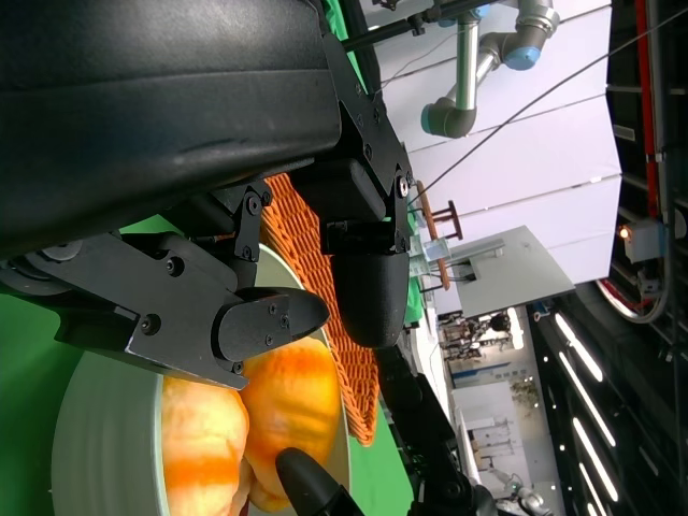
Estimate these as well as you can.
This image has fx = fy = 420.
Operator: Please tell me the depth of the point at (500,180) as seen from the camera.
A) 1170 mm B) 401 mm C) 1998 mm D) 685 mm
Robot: C) 1998 mm
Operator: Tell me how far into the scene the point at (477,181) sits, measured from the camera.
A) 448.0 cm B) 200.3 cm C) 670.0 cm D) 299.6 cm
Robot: B) 200.3 cm
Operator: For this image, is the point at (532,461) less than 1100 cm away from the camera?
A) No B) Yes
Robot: B) Yes
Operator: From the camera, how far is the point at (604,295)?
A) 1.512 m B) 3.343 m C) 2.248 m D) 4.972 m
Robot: D) 4.972 m
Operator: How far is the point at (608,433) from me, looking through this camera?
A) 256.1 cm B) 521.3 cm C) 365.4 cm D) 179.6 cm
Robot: B) 521.3 cm
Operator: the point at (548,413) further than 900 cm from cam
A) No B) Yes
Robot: A) No
